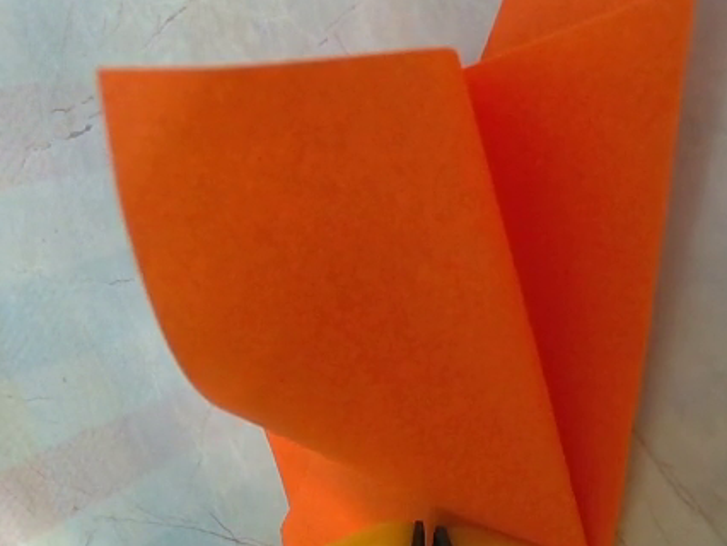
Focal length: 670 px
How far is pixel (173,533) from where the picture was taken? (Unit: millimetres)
148 mm.
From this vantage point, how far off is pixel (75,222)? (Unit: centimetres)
13.4 cm.
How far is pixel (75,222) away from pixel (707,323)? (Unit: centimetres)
11.5 cm.
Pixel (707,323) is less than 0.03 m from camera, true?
No.
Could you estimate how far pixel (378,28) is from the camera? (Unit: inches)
2.9 in.
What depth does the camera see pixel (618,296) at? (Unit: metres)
0.061 m.
